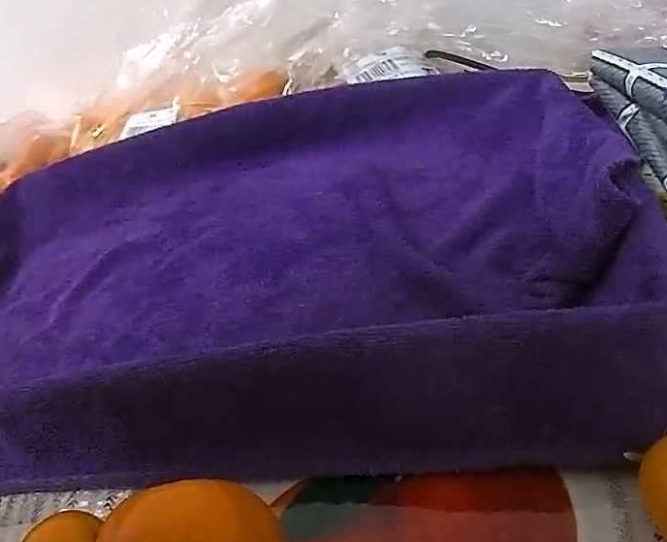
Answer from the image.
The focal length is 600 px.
Hey, which is nearer the camera, the spot at (633, 283) or the spot at (483, 226)?
Answer:
That's the spot at (633, 283).
Hey, which is nearer the camera, the spot at (230, 522) or the spot at (290, 348)?
Answer:
That's the spot at (230, 522).
Hey, which is nearer the camera, the spot at (391, 448) or the spot at (269, 197)?
Answer:
That's the spot at (391, 448).
